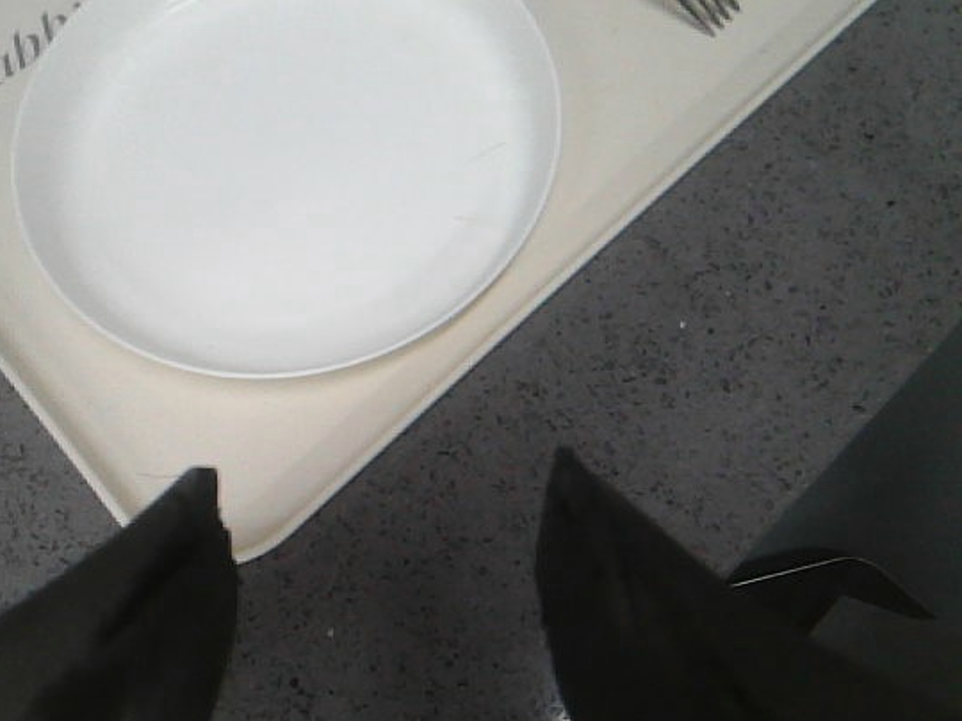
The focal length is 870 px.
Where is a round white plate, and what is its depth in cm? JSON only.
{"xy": [287, 146], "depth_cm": 31.3}
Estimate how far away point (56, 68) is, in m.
0.32
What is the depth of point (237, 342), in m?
0.28
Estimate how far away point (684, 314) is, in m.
0.28
